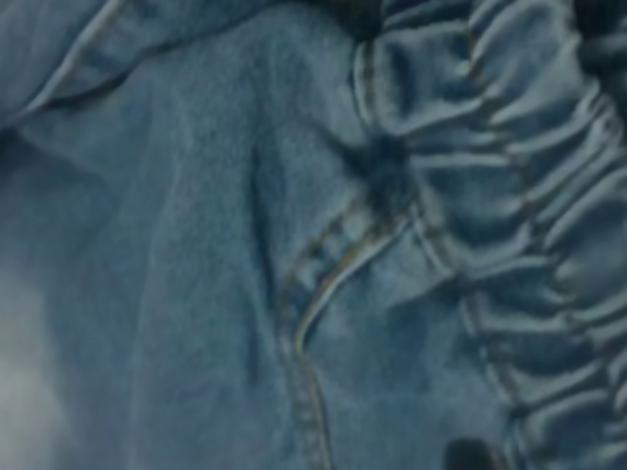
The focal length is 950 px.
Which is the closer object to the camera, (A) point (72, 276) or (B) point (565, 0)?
(B) point (565, 0)

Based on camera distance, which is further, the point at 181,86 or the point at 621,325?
the point at 181,86

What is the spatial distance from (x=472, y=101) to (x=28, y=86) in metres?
0.142

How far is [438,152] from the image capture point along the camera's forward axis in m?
0.167

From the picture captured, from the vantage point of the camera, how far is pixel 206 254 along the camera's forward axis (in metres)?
0.221

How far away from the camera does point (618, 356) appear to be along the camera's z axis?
0.494 ft

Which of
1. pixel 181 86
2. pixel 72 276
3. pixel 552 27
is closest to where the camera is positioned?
pixel 552 27

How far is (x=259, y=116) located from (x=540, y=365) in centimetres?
7.8

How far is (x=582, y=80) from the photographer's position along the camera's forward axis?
0.146 meters

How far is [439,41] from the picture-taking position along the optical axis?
6.43 inches

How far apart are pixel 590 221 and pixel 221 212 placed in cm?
9.0

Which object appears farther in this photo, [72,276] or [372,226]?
[72,276]

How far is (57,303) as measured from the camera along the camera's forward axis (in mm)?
319

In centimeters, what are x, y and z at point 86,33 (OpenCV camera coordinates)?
(-5.3, -4.7, 22.7)

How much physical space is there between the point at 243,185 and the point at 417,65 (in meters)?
0.056

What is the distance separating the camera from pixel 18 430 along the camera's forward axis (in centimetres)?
35.6

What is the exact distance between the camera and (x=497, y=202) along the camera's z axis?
0.160 metres

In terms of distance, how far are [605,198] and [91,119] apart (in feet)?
0.501

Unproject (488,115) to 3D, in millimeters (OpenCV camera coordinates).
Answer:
(29, -20, 157)

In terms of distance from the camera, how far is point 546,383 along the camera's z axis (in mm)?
160

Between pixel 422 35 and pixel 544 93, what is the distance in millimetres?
27

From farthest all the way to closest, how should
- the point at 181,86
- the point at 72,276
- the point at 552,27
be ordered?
the point at 72,276, the point at 181,86, the point at 552,27

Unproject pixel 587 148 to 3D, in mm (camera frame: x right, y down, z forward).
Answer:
(43, -14, 147)
